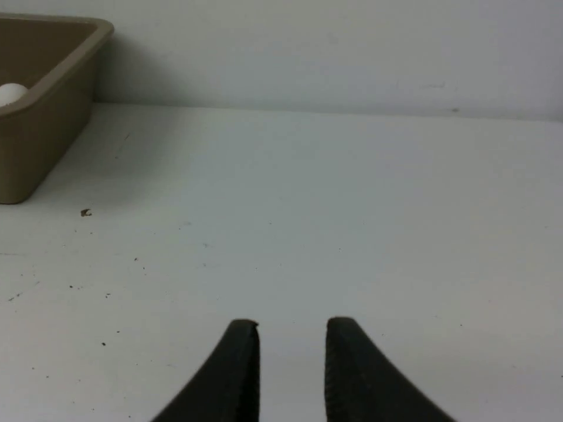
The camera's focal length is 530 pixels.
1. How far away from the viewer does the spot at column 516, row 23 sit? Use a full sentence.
The spot at column 516, row 23 has a depth from the camera of 53.7 centimeters.
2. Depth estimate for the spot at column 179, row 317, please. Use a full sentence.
The spot at column 179, row 317 has a depth from the camera of 32.5 centimeters.
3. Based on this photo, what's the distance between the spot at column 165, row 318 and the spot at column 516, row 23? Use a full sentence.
The spot at column 165, row 318 and the spot at column 516, row 23 sit about 44.8 centimeters from each other.
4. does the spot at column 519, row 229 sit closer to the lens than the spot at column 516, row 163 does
yes
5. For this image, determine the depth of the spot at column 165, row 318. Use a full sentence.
The distance between the lens and the spot at column 165, row 318 is 32.4 centimeters.
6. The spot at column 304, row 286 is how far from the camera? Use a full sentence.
Measured from the camera, the spot at column 304, row 286 is 35.4 centimeters away.
